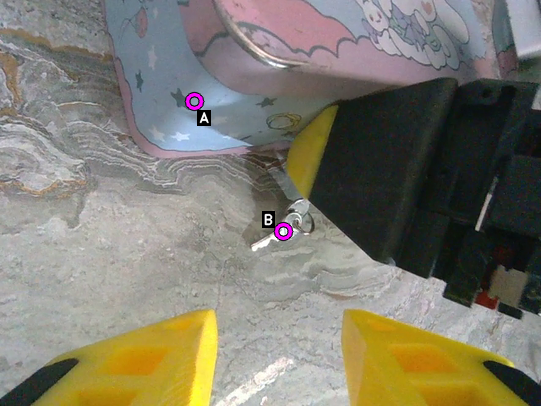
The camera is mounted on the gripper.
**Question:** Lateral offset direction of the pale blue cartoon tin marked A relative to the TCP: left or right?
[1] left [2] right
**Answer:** 1

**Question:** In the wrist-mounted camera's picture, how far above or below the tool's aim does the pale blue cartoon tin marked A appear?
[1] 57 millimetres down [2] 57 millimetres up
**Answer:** 2

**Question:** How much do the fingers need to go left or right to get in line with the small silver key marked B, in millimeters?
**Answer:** 2 millimetres right.

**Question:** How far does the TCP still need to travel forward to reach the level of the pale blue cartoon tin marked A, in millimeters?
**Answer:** 28 millimetres.

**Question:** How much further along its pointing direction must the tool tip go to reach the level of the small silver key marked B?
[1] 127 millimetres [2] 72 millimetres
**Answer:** 2

